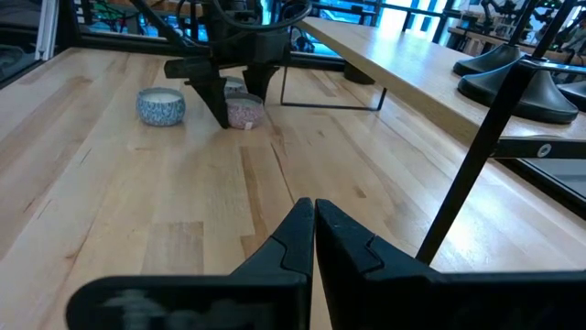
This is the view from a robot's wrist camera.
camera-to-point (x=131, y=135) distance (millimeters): 365
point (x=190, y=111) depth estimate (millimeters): 448
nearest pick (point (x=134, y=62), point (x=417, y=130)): point (x=417, y=130)
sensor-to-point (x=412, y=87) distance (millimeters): 194
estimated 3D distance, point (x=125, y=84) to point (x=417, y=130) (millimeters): 503
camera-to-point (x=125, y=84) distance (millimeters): 497
